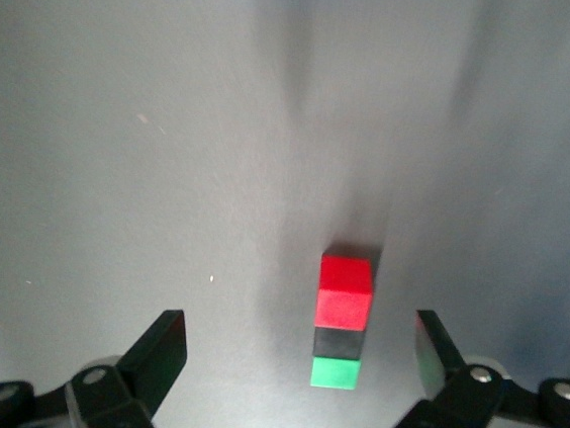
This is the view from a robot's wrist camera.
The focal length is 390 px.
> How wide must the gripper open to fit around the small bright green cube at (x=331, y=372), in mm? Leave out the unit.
34
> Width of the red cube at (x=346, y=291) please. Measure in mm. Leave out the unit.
32
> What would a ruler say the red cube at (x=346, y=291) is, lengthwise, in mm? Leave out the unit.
46
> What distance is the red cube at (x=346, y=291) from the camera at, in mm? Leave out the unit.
236
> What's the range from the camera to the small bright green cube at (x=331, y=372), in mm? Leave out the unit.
296
